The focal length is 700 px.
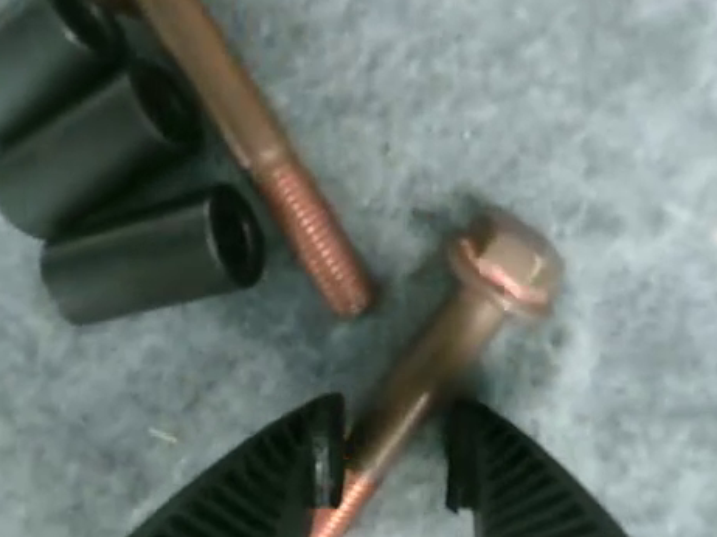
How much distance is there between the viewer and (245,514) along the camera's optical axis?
97 millimetres

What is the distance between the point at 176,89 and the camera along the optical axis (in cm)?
13.1

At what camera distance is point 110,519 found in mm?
147

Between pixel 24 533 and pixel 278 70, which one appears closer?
pixel 278 70

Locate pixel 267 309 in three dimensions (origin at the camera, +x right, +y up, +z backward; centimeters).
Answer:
(-1.7, -0.8, -13.2)

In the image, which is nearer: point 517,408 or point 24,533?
point 517,408

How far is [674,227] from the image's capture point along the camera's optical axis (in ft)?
0.358

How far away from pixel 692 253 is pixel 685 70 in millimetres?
28

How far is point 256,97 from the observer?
0.123 metres

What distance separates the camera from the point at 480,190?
118 millimetres

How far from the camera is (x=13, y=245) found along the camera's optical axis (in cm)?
14.5

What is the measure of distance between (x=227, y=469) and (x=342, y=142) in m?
0.058

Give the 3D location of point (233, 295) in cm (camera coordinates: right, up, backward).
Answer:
(-2.3, -0.5, -13.3)

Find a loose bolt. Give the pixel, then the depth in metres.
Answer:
(466, 303), 0.117 metres

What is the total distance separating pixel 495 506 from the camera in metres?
0.097
